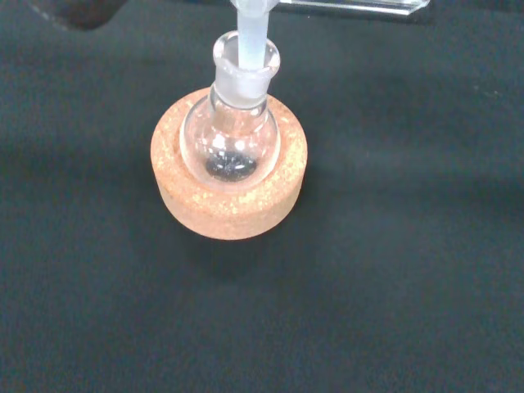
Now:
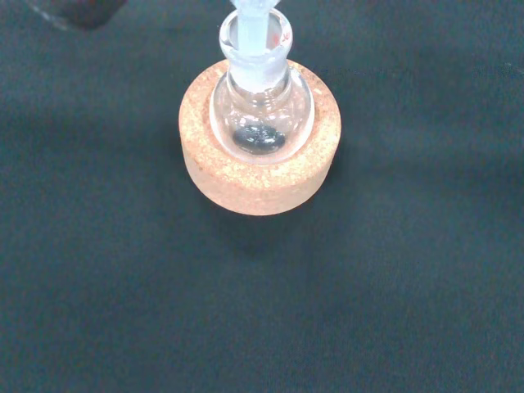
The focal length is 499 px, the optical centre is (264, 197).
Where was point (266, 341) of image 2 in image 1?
[237, 363]
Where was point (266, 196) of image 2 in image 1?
[235, 222]
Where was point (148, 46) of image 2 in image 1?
[125, 78]
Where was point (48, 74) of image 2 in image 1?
[28, 107]
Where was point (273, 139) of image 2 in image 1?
[243, 166]
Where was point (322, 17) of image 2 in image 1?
[293, 46]
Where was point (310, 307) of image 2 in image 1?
[281, 328]
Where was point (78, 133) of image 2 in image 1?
[56, 164]
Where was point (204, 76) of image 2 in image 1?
[175, 108]
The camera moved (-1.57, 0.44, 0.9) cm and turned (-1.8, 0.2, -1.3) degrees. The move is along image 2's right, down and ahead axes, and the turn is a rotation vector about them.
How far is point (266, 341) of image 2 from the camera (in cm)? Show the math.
Same point in image 1: (237, 363)
Lens distortion: small
With the camera's turn undone = (237, 363) rotated by (1.8, -0.2, 1.3) degrees = (232, 345)
Shift in x = 232 − 266 = -34 px
Pixels from centre = 232 − 264 = -32 px
Depth = (focal length × move right − pixels from centre × move ahead) ÷ shift = (499 × (-1.57) − (-32) × 0.9) ÷ (-34) = (-783.43 − (-28.8)) ÷ (-34) = -754.63 ÷ (-34) = 22.2 cm
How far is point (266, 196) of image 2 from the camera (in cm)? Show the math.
Same point in image 1: (235, 222)
Lens distortion: small
With the camera's turn undone = (235, 222) rotated by (1.8, -0.2, 1.3) degrees = (233, 206)
Shift in x = 233 − 266 = -33 px
Pixels from centre = 233 − 264 = -31 px
Depth = (focal length × move right − pixels from centre × move ahead) ÷ shift = (499 × (-1.57) − (-31) × 0.9) ÷ (-33) = (-783.43 − (-27.9)) ÷ (-33) = -755.53 ÷ (-33) = 22.9 cm
